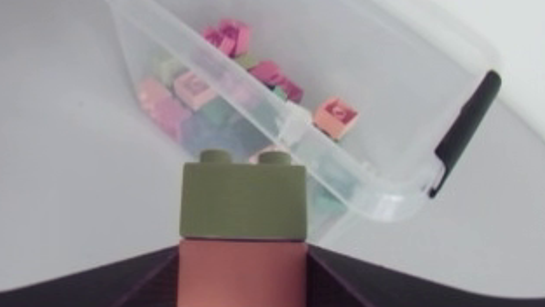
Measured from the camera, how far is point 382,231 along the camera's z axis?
1.183 feet

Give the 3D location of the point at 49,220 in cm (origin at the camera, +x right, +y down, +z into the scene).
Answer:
(-19.6, 6.0, 30.8)

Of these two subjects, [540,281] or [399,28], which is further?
[540,281]

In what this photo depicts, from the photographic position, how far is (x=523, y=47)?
0.455 metres

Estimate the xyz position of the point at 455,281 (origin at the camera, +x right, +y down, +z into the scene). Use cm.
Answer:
(17.8, 12.3, 34.2)

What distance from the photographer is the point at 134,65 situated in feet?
1.048

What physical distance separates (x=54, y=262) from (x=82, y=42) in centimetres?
27.6

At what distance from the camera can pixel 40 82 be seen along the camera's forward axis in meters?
0.390

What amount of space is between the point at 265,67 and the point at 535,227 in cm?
37.0

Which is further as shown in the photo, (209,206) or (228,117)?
(228,117)

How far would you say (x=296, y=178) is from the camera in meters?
0.094

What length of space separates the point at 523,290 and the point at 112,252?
1.349 ft

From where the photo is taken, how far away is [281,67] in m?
0.412

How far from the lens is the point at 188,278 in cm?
8.6

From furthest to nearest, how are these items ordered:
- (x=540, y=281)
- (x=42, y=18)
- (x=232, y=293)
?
(x=42, y=18), (x=540, y=281), (x=232, y=293)

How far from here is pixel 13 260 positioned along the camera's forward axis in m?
0.280

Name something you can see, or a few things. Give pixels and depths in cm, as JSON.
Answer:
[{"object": "container", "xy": [404, 47], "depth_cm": 30.6}, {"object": "black latch", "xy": [465, 131], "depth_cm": 20.0}]

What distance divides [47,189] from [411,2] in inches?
13.93
